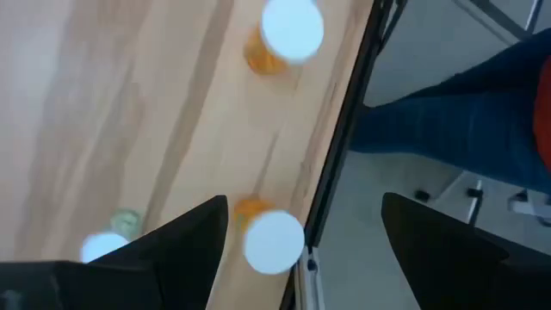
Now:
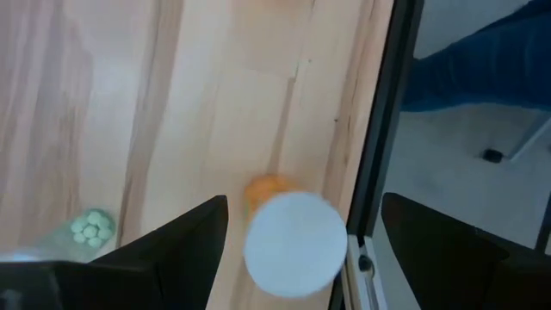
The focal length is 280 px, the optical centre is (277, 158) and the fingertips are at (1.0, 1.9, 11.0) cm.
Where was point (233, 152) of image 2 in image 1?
[231, 179]
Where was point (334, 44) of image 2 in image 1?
[305, 116]
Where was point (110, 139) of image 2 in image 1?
[147, 162]
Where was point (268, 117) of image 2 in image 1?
[257, 158]
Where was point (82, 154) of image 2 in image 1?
[126, 171]
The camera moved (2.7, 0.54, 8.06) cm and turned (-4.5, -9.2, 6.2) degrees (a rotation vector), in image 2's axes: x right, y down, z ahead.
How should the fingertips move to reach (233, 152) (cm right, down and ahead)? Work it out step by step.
Match in image 1: (231, 179)
Lens distortion: small
With the camera's turn undone = (231, 179) rotated by (4.5, 9.2, -6.2) degrees = (278, 159)
Shift in x = 278 − 233 = 45 px
Pixels from centre = 278 − 277 = 1 px
Depth = (focal length × move right − pixels from centre × move ahead) / shift = (280 × 2.7 − 1 × 8.06) / 45 = (756 − 8.06) / 45 = 747.94 / 45 = 16.6 cm
Right of the camera = (x − centre x) × depth / focal length = (233 − 277) × 16.6 / 280 = -2.6 cm
Down from the camera = (y − centre y) × depth / focal length = (152 − 158) × 16.6 / 280 = -0.4 cm
From the fingertips = (right, down, depth) − fingertips = (-2.6, -0.4, 16.6) − (1.0, 1.9, 11.0) = (-3.6, -2.3, 5.6) cm
Between the fingers? no
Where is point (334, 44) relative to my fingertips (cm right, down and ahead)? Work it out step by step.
Match in image 1: (305, 116)
Lens distortion: small
With the camera's turn undone = (305, 116) rotated by (4.5, 9.2, -6.2) degrees = (346, 86)
Shift in y = 86 − 44 = 42 px
Pixels from centre = 86 − 158 = -72 px
Depth = (focal length × move down − pixels from centre × move ahead) / shift = (280 × 0.54 − (-72) × 8.06) / 42 = (151.2 − (-580.32)) / 42 = 731.52 / 42 = 17.4 cm
Right of the camera = (x − centre x) × depth / focal length = (334 − 277) × 17.4 / 280 = 3.5 cm
Down from the camera = (y − centre y) × depth / focal length = (44 − 158) × 17.4 / 280 = -7.1 cm
From the fingertips = (right, down, depth) − fingertips = (3.5, -7.1, 17.4) − (1.0, 1.9, 11.0) = (2.5, -9.0, 6.4) cm
Between the fingers? no
